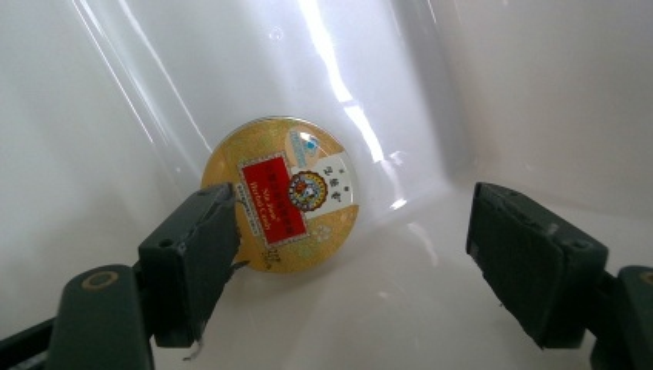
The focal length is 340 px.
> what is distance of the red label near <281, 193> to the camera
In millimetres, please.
148 mm
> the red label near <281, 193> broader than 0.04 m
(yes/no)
no
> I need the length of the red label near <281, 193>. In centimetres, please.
4 cm
